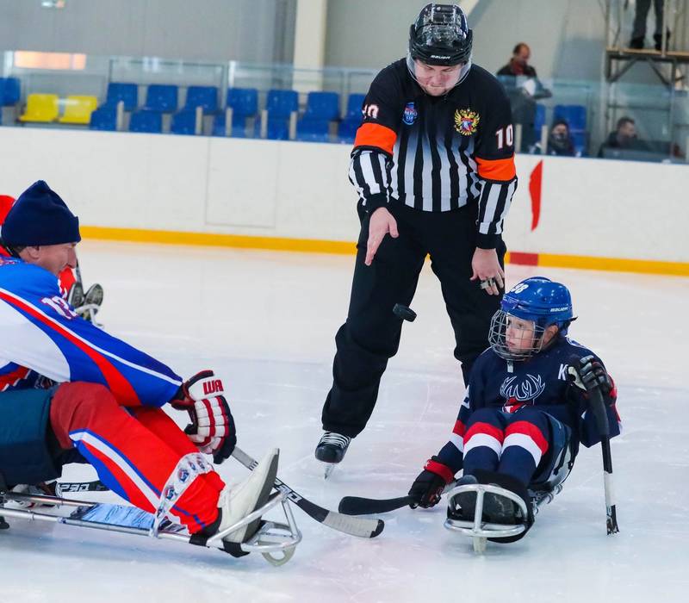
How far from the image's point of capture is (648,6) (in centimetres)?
2077

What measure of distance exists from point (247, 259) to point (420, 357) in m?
6.71

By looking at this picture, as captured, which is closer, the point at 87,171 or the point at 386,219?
the point at 386,219

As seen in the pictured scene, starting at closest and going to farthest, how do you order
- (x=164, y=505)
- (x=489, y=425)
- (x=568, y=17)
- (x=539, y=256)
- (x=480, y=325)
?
(x=164, y=505) → (x=489, y=425) → (x=480, y=325) → (x=539, y=256) → (x=568, y=17)

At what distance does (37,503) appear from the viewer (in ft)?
14.9

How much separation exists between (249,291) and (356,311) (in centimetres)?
683

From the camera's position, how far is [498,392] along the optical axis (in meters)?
5.05

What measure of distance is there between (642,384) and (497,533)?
13.6 ft

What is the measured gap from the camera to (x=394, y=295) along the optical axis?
5766 mm

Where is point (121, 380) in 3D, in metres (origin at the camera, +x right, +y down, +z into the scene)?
(-0.41, 0.15, 4.14)

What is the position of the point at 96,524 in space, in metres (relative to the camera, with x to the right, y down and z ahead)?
(-0.47, 0.42, 4.22)

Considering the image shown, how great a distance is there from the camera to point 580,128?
57.4 ft

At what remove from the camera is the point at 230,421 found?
4344 millimetres

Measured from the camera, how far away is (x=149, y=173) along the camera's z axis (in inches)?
701

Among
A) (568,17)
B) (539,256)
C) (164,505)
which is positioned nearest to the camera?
(164,505)

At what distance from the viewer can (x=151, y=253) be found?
15.9 metres

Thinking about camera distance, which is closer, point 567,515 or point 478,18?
point 567,515

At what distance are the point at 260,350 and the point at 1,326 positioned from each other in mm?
5061

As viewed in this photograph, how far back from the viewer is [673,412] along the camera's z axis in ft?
25.0

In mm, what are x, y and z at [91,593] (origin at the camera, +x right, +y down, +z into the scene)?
(-446, 514, 3945)

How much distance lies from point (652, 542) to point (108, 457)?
1420mm

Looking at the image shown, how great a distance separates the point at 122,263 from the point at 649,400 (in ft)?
22.9

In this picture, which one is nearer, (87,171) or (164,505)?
(164,505)
